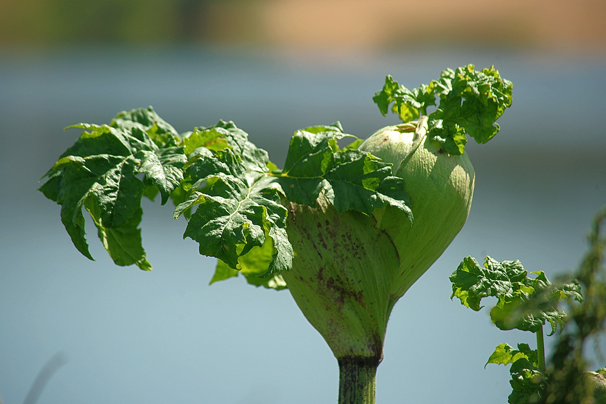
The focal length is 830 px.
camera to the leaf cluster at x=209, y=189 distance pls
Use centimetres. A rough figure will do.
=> Maybe 45 cm.
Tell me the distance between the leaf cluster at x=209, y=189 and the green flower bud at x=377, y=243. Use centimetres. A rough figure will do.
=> About 11 cm, straight-line.
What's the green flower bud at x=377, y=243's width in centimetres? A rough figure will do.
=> The green flower bud at x=377, y=243: about 9 cm.
